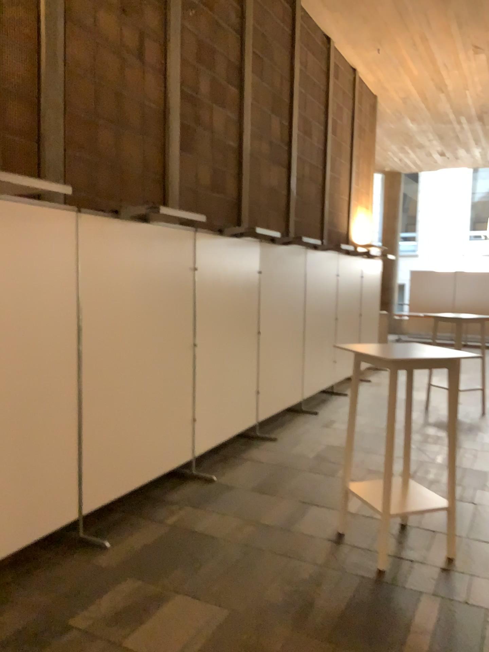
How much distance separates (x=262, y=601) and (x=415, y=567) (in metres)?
0.92

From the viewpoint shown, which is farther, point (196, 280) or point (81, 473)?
point (196, 280)

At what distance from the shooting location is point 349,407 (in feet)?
10.2

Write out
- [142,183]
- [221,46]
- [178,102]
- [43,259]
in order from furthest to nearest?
[221,46], [178,102], [142,183], [43,259]

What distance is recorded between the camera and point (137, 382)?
12.1ft

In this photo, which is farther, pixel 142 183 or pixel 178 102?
pixel 178 102

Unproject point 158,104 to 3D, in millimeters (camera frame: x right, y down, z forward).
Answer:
(-646, -1619, 4133)

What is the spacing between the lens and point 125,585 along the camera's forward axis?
2766mm

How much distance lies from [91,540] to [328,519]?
1.48 m

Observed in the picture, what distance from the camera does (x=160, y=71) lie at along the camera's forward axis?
4141mm

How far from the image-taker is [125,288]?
3.52 metres

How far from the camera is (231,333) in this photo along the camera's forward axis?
188 inches

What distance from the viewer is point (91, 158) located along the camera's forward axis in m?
3.54

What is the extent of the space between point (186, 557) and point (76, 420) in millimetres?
996

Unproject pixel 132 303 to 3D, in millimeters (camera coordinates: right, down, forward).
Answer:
(-729, -103, 3594)

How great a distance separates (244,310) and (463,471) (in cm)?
231

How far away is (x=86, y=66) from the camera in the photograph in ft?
11.4

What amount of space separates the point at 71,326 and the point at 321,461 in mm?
2539

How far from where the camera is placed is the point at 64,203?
307 cm

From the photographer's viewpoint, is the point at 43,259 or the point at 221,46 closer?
the point at 43,259

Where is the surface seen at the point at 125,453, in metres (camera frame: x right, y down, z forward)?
(-0.78, 0.89, 3.61)

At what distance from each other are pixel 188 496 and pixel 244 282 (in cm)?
192

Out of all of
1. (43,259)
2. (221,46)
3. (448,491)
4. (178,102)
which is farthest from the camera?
(221,46)
